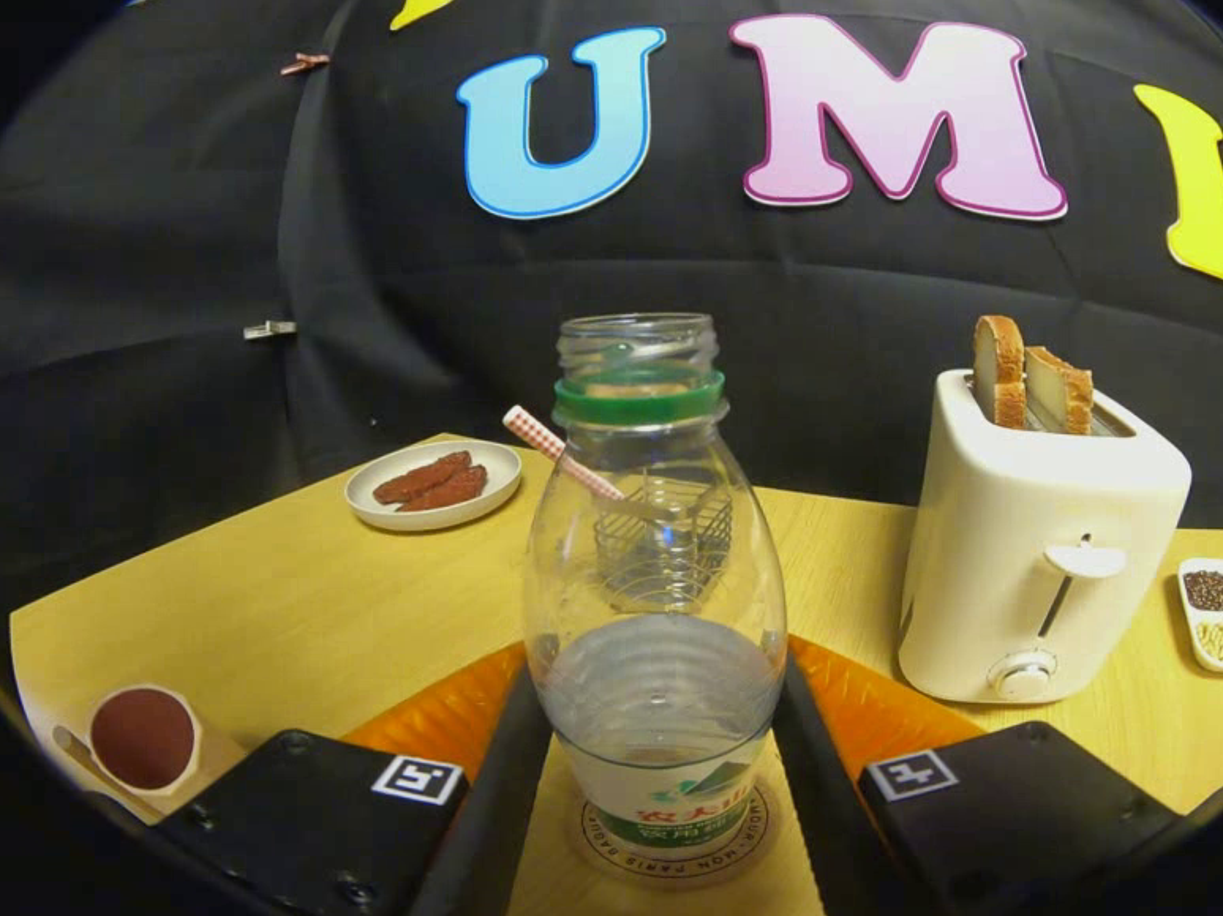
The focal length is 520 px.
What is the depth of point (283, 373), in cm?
84.2
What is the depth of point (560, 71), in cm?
53.5
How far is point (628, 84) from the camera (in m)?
0.509
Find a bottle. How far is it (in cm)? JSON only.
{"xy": [654, 581], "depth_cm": 9.1}
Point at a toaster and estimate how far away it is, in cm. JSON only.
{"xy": [1048, 506], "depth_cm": 15.8}
